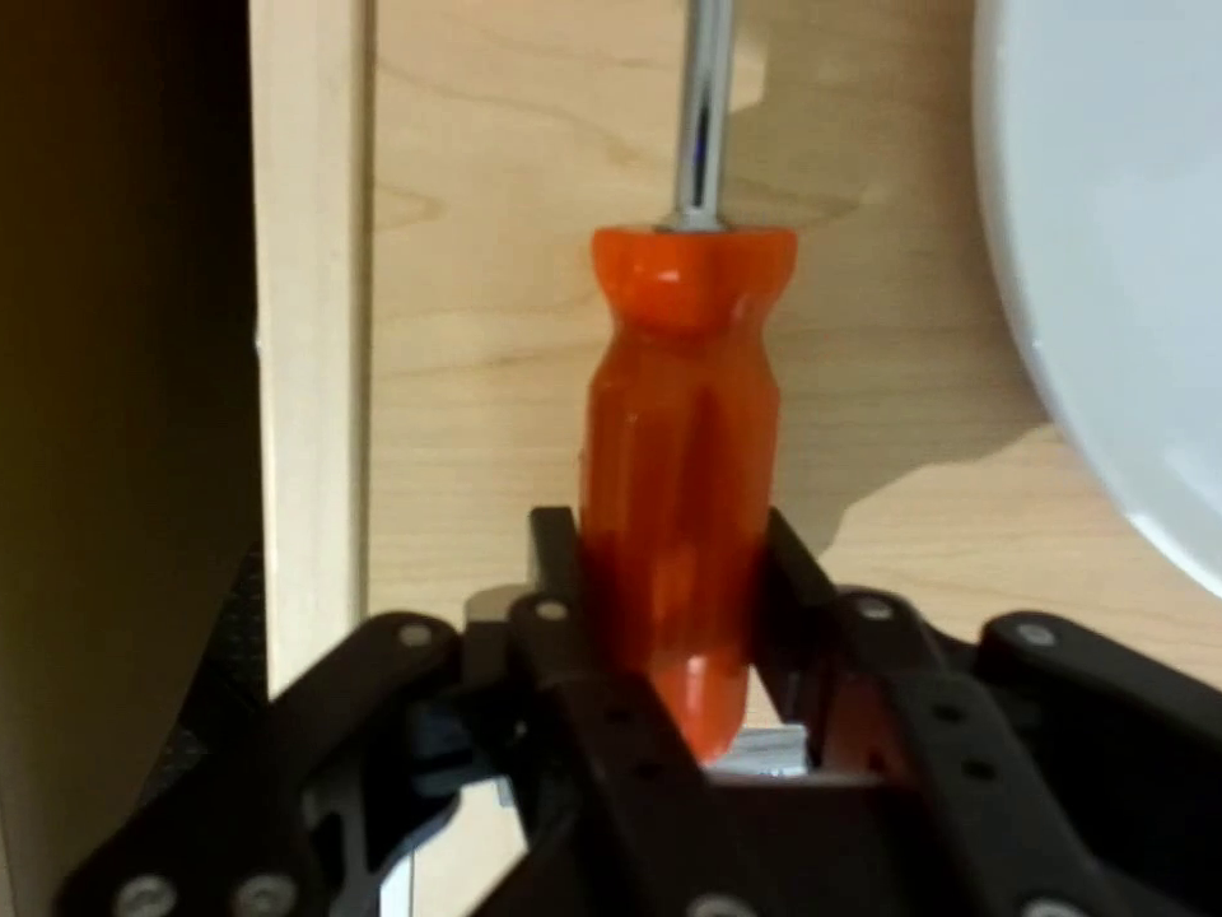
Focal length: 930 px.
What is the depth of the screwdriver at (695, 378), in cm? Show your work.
True size ≈ 2.7 cm
Endpoints: (598, 368), (776, 387)
Size in the image = sqrt((776 - 598)^2 + (387 - 368)^2) = 179 px
Distance from the camera = focal length * true size / size in the image = 930 * 2.7 / 179 = 14.0 cm
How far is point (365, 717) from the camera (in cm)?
10.2
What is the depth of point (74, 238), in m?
0.28
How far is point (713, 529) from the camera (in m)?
0.14
